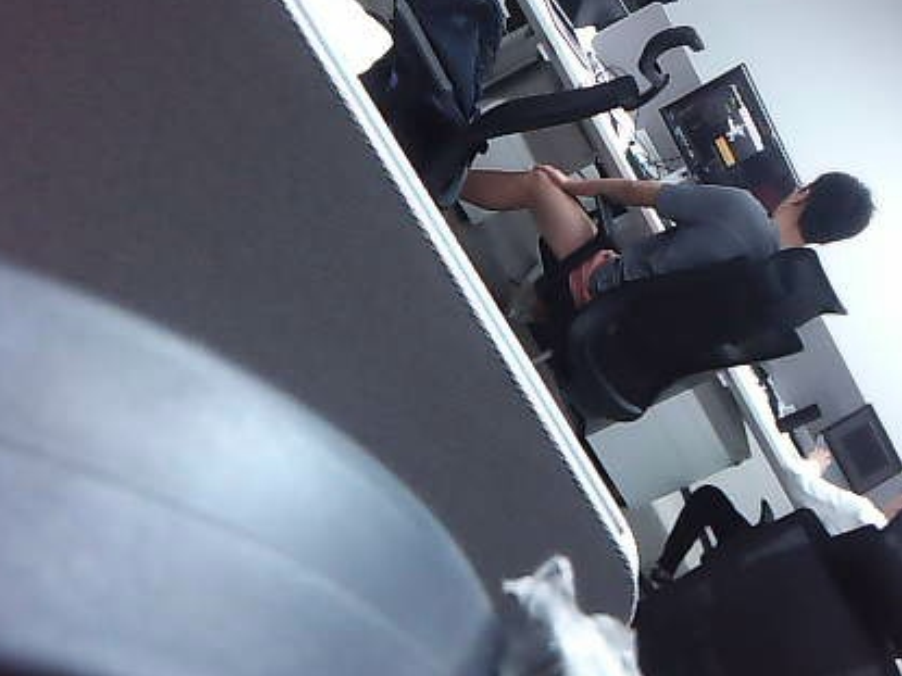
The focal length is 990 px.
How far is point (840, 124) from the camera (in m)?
4.420
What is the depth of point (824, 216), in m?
2.800
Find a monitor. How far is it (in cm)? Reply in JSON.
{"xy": [718, 122], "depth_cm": 357.8}
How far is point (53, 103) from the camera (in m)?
0.298
